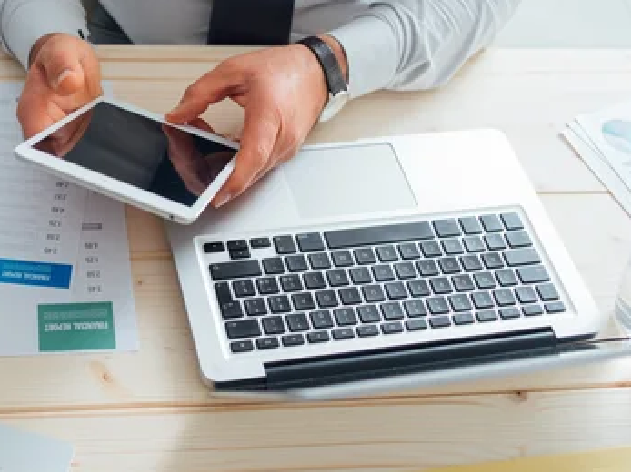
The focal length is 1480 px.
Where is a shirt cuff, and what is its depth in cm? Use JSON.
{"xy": [370, 53], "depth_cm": 136.7}
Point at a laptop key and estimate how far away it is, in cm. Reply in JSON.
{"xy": [379, 235], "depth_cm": 123.8}
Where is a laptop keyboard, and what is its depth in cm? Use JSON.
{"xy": [379, 280], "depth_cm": 120.6}
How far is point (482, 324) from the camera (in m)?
1.189
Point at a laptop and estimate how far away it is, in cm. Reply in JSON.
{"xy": [379, 271], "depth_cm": 121.2}
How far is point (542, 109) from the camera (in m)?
1.410
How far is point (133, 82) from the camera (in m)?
1.380
